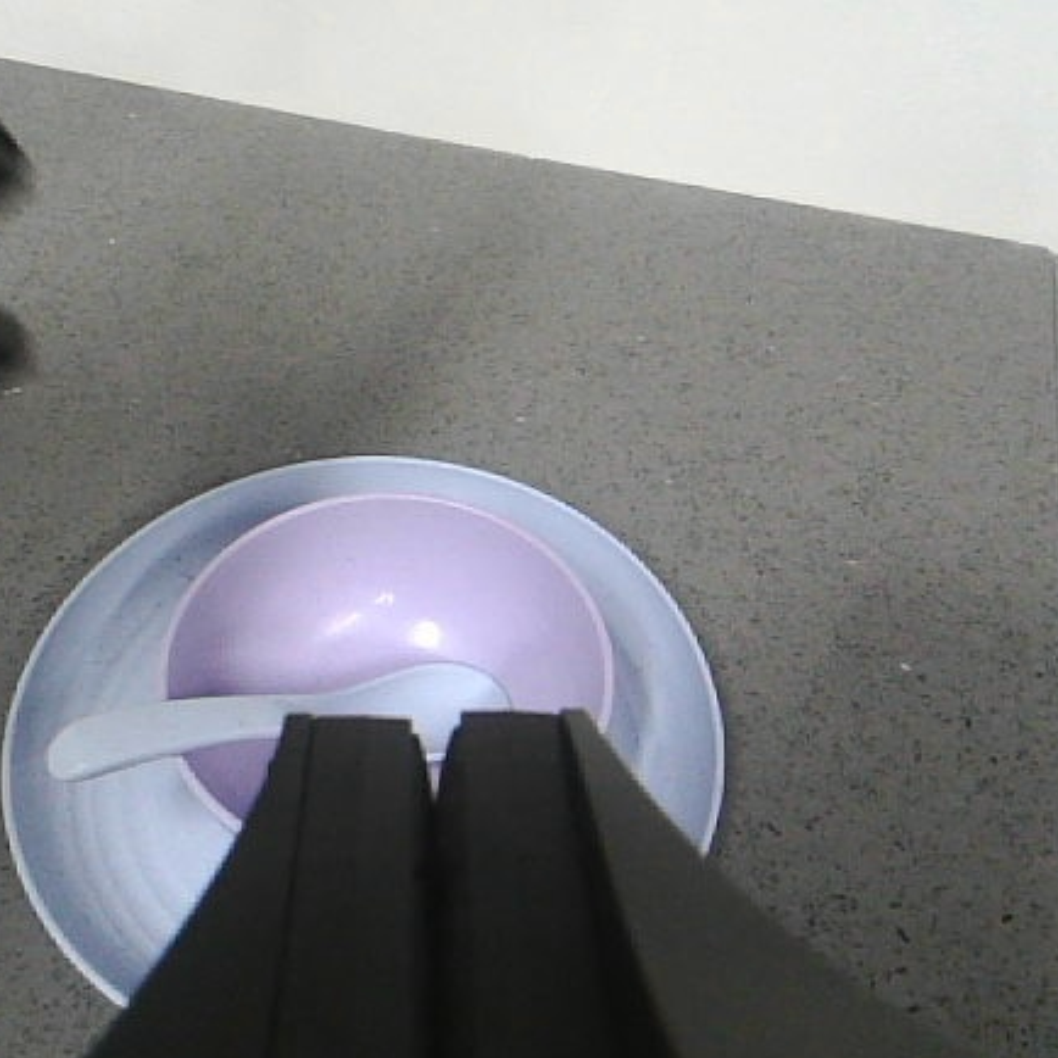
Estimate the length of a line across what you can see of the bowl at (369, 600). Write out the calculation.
Actual span ≈ 12.6 cm
Opposite edges: (190, 588), (601, 616)
Apparent span = √((601 − 190)² + (616 − 588)²) = 412 px
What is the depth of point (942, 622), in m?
0.44
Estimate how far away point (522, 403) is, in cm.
52.5
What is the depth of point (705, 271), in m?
0.59
